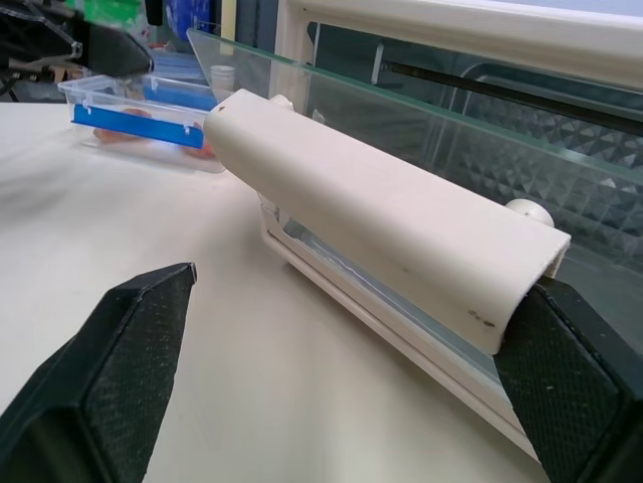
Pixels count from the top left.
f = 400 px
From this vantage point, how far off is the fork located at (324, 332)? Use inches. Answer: Not in this picture.
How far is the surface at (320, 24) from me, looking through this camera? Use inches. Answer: 9.0
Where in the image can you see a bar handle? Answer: (382, 216)
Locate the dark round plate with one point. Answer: No dark round plate visible.
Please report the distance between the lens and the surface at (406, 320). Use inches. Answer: 8.7
